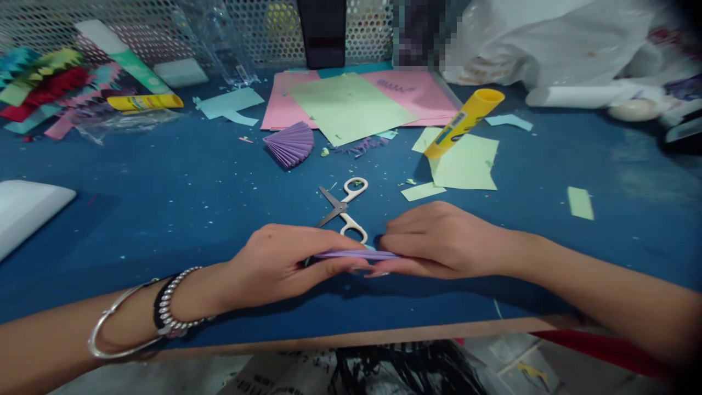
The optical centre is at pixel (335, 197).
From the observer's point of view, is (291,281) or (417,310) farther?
(417,310)

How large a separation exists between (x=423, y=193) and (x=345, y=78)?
33.2 cm

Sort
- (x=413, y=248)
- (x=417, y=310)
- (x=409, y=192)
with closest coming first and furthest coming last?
1. (x=413, y=248)
2. (x=417, y=310)
3. (x=409, y=192)

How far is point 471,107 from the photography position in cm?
15.9

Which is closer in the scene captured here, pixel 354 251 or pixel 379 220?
pixel 354 251

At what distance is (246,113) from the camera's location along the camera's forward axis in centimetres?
29.1

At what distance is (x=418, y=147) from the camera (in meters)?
0.248

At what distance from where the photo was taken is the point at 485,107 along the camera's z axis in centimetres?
15.6

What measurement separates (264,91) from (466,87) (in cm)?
37.5

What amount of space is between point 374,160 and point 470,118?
11.2cm

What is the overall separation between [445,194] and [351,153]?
0.464ft

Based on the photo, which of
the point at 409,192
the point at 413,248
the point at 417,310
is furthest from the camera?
the point at 409,192

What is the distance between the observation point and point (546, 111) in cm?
28.4

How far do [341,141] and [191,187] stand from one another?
22.0cm

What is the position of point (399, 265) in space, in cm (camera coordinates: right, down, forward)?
(4.4, 6.3, 11.9)

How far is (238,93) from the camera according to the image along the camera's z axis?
0.320 metres

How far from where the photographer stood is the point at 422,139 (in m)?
0.256

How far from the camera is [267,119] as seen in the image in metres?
0.279

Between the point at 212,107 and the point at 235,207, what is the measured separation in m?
0.261

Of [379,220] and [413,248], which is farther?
[379,220]

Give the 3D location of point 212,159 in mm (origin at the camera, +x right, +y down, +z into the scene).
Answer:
(-176, -70, 243)

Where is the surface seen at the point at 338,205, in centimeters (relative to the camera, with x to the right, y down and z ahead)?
(0.3, 1.3, 20.3)

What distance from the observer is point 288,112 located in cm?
28.6
